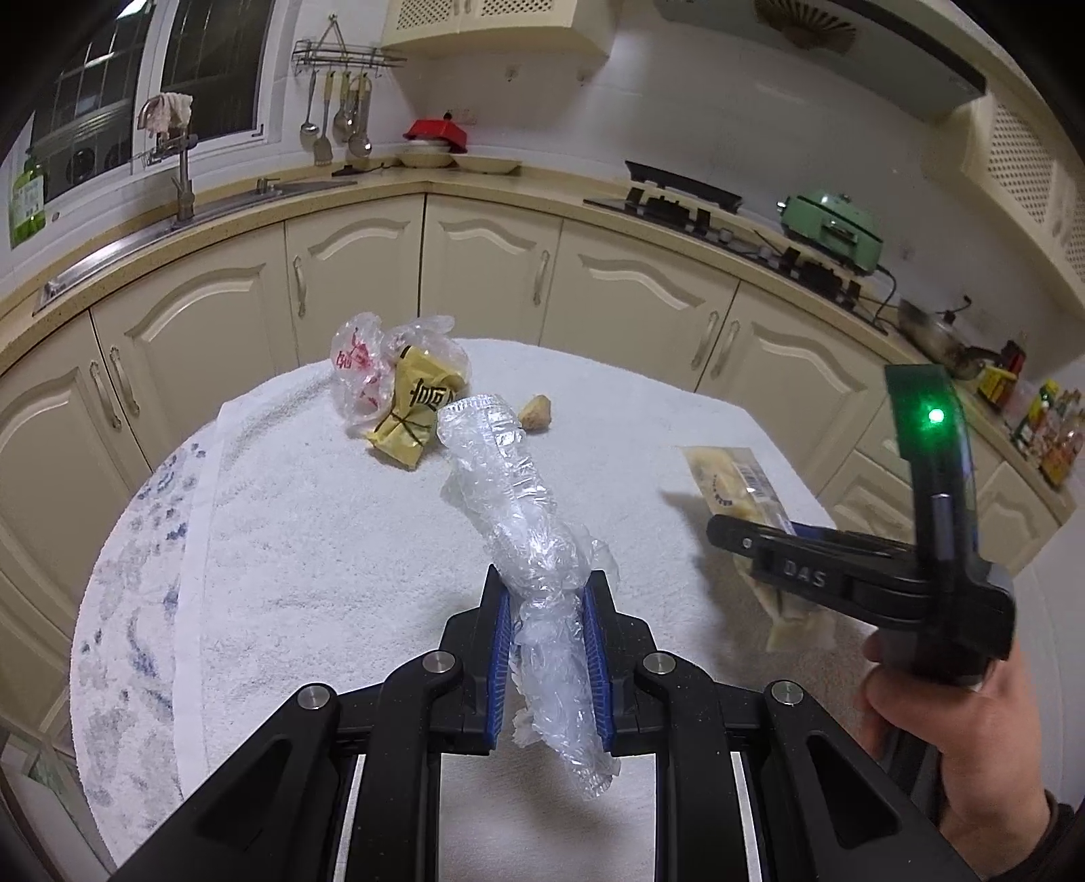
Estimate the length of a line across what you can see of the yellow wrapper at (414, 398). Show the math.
Physical size ≈ 6.6 cm
Endpoints: (383, 452), (437, 362)
Apparent size = sqrt((437 - 383)^2 + (452 - 362)^2) = 105 px
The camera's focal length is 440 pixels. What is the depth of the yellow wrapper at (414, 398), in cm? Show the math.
Depth = focal length * physical size / apparent size = 440 * 6.6 / 105 = 27.7 cm
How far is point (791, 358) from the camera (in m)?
0.78
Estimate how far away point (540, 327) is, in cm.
101.9
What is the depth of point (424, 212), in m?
0.95
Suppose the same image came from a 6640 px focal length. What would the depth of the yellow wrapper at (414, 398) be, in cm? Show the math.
Depth = focal length * physical size / apparent size = 6640 * 6.6 / 105 = 417.4 cm
